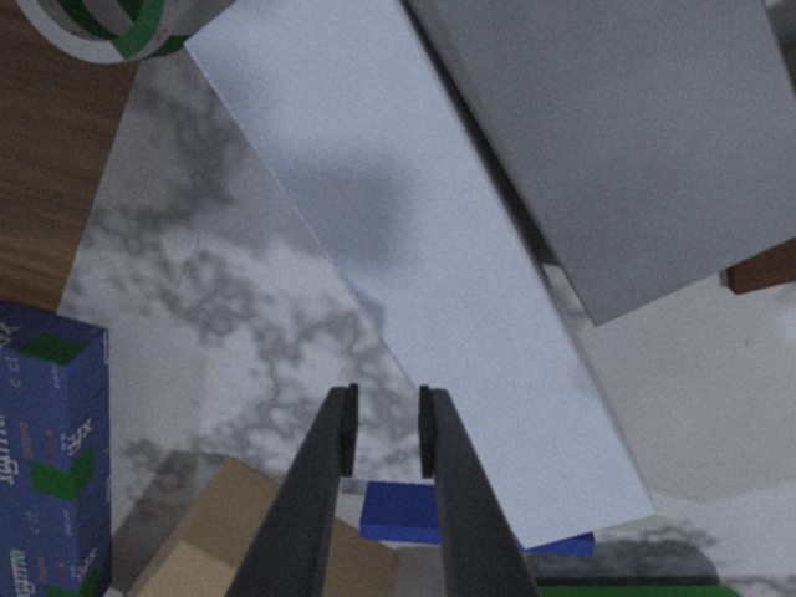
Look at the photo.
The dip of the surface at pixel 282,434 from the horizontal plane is 0°.
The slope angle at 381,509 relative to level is 90°.
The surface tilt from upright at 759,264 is 90°.
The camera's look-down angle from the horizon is 62°.
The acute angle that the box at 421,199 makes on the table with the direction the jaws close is 58°.
